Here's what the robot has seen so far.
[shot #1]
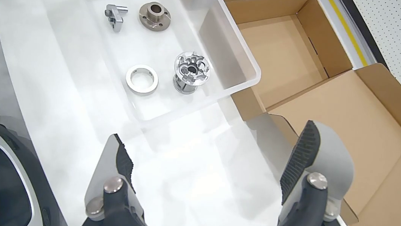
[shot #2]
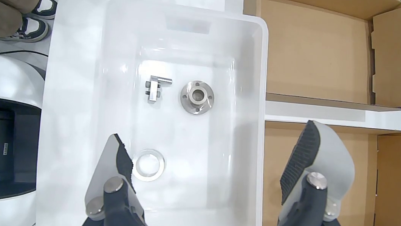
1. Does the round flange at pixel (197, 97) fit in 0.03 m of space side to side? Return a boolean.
false
